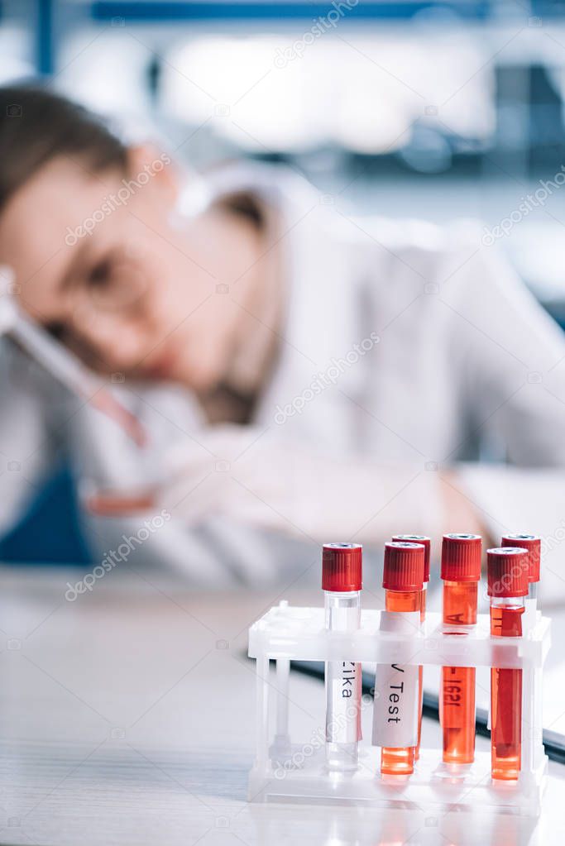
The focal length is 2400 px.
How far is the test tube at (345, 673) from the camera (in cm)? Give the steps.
Edge pixels: (342, 544), (342, 769)
Physical size ≈ 8.2 cm
Apparent size = 769 - 544 = 225 px
Distance = focal length × physical size / apparent size = 2400 × 8.2 / 225 = 87.5 cm
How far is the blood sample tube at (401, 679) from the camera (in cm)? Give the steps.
Edge pixels: (402, 542), (395, 776)
Physical size ≈ 8.4 cm
Apparent size = √((402 - 395)² + (776 - 542)²) = 234 px
Distance = focal length × physical size / apparent size = 2400 × 8.4 / 234 = 86.2 cm
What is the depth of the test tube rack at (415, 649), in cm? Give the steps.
Edge pixels: (257, 702), (541, 717)
Physical size ≈ 10.2 cm
Apparent size = √((541 - 257)² + (717 - 702)²) = 284 px
Distance = focal length × physical size / apparent size = 2400 × 10.2 / 284 = 86.2 cm
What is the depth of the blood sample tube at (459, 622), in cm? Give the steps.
Edge pixels: (462, 534), (460, 765)
Physical size ≈ 8.3 cm
Apparent size = √((462 - 460)² + (765 - 534)²) = 231 px
Distance = focal length × physical size / apparent size = 2400 × 8.3 / 231 = 86.2 cm
